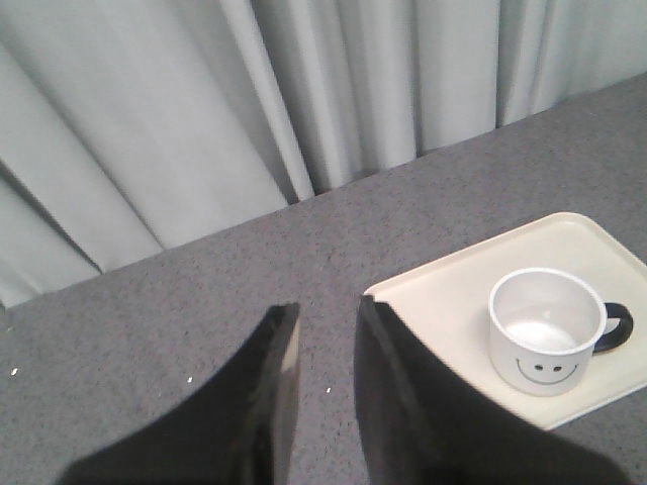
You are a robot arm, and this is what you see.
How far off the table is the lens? 48.0 cm.
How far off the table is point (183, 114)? 19.2 cm.
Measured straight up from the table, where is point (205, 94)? 20.8 cm.
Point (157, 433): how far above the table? 42.0 cm.
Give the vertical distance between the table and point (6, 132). 24.4 cm.
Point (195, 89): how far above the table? 21.8 cm.
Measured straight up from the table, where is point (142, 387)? 0.0 cm.
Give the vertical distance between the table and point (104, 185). 13.8 cm.
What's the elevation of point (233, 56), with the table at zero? 23.2 cm.
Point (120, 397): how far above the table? 0.0 cm.
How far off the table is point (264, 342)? 40.0 cm.
